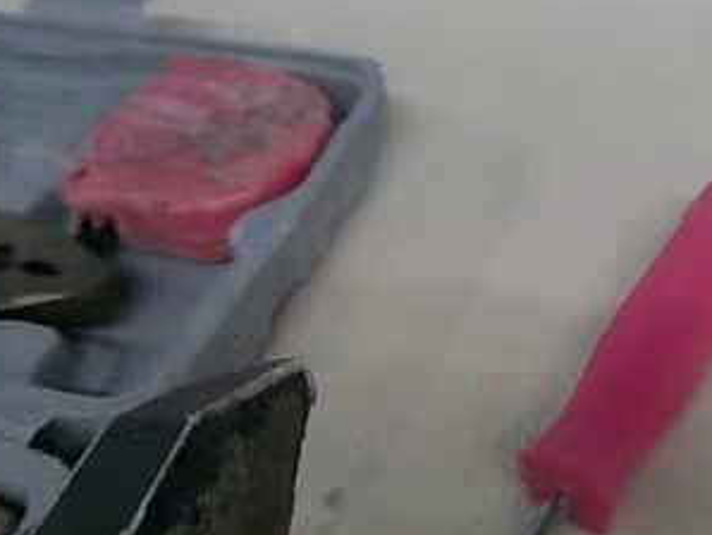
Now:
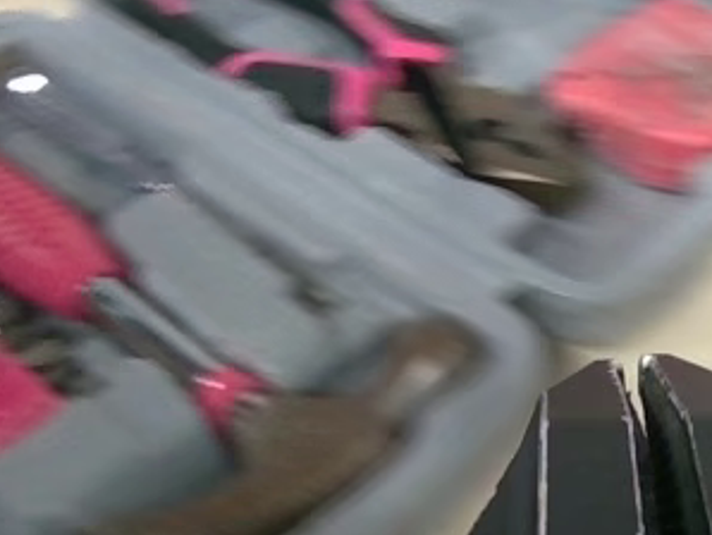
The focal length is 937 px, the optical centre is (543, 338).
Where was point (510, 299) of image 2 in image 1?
[38, 441]
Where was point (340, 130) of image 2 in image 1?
out of view
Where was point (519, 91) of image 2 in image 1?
[25, 207]
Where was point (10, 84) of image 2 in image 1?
out of view
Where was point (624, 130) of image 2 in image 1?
[146, 214]
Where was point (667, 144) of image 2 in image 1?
[196, 215]
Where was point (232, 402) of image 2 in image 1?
out of view
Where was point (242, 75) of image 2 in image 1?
out of view
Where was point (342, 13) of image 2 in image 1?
out of view
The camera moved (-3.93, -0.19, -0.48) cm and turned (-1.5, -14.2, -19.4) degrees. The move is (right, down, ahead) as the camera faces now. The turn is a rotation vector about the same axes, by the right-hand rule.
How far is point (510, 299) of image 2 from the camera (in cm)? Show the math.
Same point in image 1: (38, 441)
Lens distortion: small
With the camera's turn undone = (38, 441) rotated by (1.5, 14.2, 19.4) degrees = (303, 288)
Parallax in x = 303 - 510 = -207 px
Pixels from centre = 303 - 543 = -240 px
Depth = (focal length × move right - pixels from centre × move ahead) / parallax = (937 × (-3.93) - (-240) × (-0.48)) / (-207) = (-3682.41 - 115.2) / (-207) = -3797.61 / (-207) = 18.3 cm
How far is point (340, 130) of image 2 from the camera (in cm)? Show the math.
Same point in image 1: out of view, so can't triangulate
Estimated depth ≈ 22.3 cm
